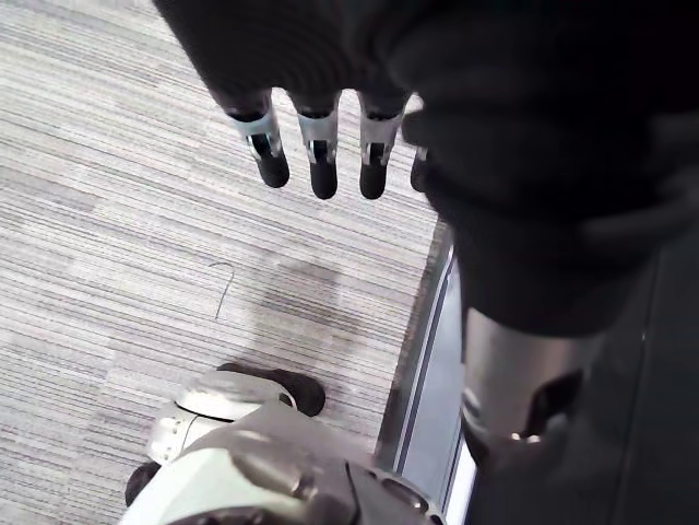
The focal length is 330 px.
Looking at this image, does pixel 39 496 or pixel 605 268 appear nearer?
pixel 605 268

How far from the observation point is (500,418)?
0.091m

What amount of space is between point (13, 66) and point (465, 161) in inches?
34.04

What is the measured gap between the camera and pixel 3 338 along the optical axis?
0.515 meters

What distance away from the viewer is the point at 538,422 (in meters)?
0.088

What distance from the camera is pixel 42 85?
1.844 feet

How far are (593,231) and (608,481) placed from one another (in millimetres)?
599

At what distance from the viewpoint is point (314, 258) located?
1.964 ft

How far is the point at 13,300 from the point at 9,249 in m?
0.082

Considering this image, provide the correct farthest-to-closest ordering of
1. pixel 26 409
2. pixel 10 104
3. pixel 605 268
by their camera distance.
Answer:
pixel 10 104 > pixel 26 409 > pixel 605 268

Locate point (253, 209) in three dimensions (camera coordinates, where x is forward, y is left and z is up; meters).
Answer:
(0.593, 0.188, 0.113)

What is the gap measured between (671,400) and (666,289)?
165mm

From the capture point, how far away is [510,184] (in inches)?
2.39

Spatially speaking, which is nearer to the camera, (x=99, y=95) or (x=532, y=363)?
(x=532, y=363)

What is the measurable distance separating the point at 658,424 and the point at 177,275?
770 millimetres

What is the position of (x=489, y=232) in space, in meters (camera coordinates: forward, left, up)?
(0.067, -0.027, 0.008)

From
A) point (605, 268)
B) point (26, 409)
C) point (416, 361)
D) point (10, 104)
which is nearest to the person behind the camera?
point (605, 268)

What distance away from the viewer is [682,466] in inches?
17.12

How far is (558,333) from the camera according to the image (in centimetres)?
7.4

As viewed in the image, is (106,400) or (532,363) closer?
(532,363)

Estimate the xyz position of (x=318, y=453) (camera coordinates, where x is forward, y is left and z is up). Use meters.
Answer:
(0.187, 0.023, -0.102)

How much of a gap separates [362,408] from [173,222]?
459 mm

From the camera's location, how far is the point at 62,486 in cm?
50.3
